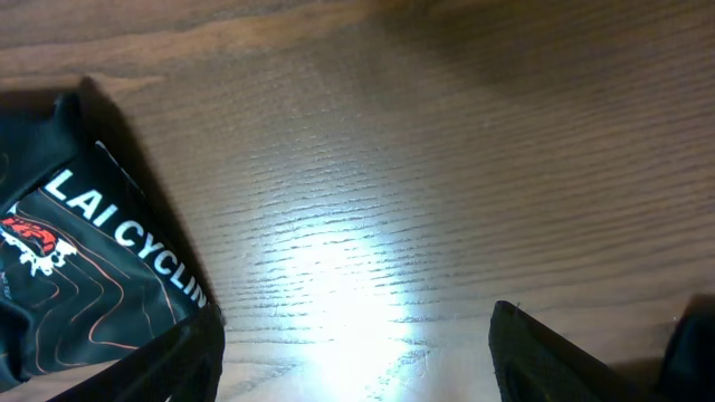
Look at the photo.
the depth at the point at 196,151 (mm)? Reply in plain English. The camera is separated from the point at 196,151 by 195 mm.
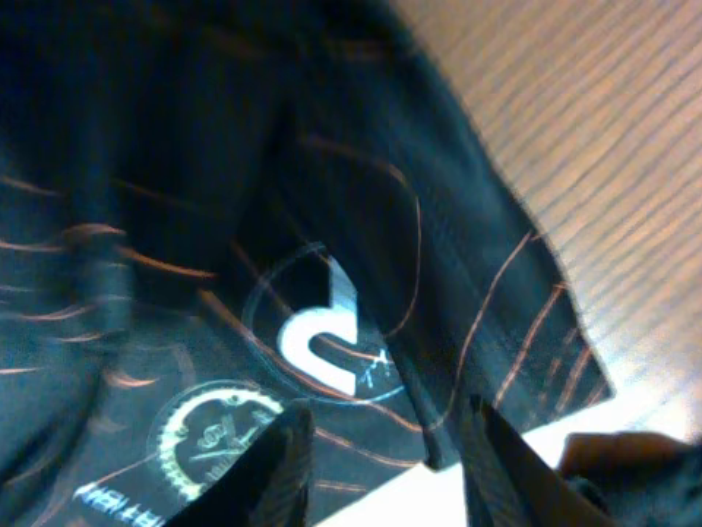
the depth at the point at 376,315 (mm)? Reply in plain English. The camera is separated from the point at 376,315 by 121 mm.
